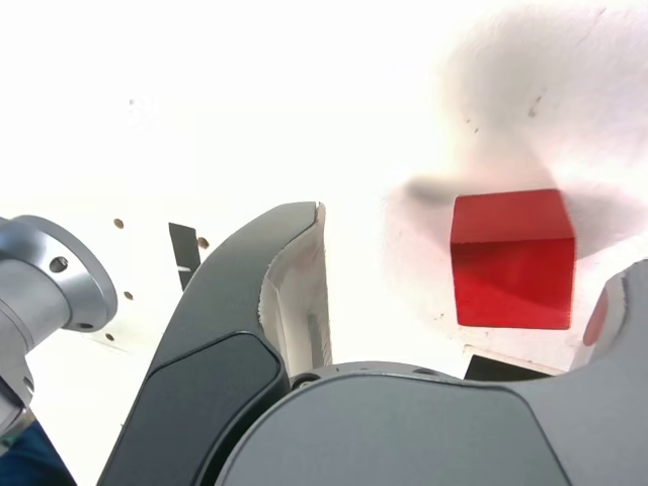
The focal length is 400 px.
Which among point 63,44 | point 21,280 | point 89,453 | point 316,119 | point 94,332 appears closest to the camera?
point 316,119

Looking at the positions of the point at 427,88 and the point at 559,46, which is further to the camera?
the point at 427,88

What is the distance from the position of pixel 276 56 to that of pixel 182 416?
0.154m

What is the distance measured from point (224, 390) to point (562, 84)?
15.3 cm

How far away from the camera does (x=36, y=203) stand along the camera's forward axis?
0.278 m

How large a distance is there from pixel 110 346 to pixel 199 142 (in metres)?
0.239

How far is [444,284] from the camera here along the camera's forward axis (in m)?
0.202

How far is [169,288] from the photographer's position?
27.7 centimetres

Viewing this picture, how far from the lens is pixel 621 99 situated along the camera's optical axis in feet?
0.455

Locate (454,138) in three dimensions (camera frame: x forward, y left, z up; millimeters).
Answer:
(164, -55, 44)

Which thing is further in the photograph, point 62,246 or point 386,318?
point 62,246

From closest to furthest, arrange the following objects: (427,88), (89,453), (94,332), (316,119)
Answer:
(427,88) → (316,119) → (94,332) → (89,453)

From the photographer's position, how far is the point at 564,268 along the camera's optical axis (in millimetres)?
132

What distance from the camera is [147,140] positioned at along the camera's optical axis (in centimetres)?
21.7

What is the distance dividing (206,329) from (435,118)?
0.426ft

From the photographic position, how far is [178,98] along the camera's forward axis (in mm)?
197

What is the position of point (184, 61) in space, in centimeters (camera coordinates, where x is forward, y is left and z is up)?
(18.6, 6.5, 8.6)

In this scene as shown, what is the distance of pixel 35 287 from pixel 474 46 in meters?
0.302

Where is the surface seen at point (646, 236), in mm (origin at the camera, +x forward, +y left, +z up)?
(159, -132, 3)

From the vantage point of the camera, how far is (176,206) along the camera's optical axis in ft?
0.773

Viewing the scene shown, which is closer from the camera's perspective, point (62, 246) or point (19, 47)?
point (19, 47)

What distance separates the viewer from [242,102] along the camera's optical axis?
18.7 cm

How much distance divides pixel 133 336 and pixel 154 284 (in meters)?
0.077
